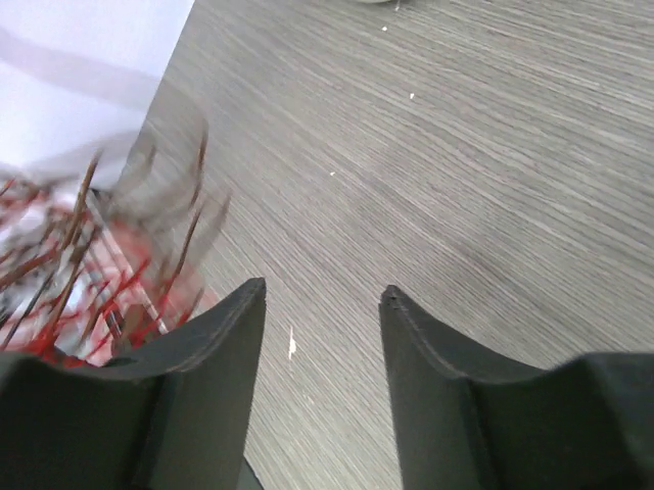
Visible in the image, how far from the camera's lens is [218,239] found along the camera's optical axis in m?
0.35

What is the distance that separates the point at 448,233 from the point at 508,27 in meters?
0.12

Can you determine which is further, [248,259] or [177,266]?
[177,266]

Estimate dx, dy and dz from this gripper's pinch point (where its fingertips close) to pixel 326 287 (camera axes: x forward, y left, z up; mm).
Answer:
(124, -1, -11)

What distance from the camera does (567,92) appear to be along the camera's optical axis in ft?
0.64

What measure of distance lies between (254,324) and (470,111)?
17.3 centimetres

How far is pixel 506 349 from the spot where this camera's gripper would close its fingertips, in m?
0.11

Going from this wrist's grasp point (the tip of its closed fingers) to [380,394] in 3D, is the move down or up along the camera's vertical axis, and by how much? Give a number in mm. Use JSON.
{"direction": "down", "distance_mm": 73}

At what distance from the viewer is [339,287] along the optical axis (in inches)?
10.50

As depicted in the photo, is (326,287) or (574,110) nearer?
(574,110)

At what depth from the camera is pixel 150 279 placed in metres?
0.41

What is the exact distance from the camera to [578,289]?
186 mm

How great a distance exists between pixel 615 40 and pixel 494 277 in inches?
4.92

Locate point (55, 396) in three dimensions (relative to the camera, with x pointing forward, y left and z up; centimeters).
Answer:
(4.1, 2.8, -1.6)

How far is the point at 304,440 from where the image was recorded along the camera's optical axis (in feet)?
0.90

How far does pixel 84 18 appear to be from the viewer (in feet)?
1.35

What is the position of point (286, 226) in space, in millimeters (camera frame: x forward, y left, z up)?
(300, 31, 14)

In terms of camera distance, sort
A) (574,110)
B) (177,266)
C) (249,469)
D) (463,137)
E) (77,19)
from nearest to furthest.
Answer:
(574,110) → (463,137) → (249,469) → (177,266) → (77,19)

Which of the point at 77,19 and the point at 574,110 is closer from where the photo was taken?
the point at 574,110

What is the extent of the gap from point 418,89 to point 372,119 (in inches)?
1.36

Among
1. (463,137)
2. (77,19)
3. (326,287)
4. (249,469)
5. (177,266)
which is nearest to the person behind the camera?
(463,137)

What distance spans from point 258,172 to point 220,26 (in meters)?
0.16

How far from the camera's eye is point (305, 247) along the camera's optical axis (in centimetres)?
28.7

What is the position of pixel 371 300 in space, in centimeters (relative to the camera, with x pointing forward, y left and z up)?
(25.1, -2.7, -3.5)

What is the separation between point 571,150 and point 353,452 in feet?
0.70

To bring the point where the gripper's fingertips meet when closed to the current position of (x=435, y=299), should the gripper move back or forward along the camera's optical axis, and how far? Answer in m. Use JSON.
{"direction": "forward", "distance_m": 0.077}

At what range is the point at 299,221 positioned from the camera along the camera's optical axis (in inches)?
11.53
